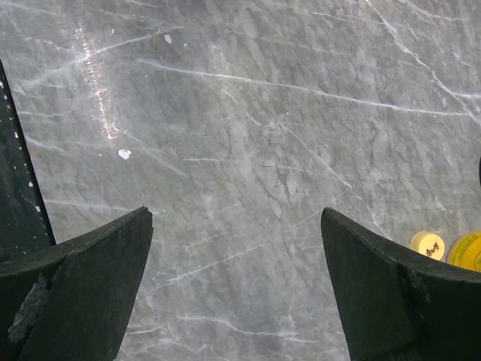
For alignment with the yellow cap seen at (428, 244), would you move the gripper left or right?
Right.
Still short of the yellow cap seen at (428, 244) after the jaws advance 0.03 metres straight ahead? Reply YES or NO.
YES.
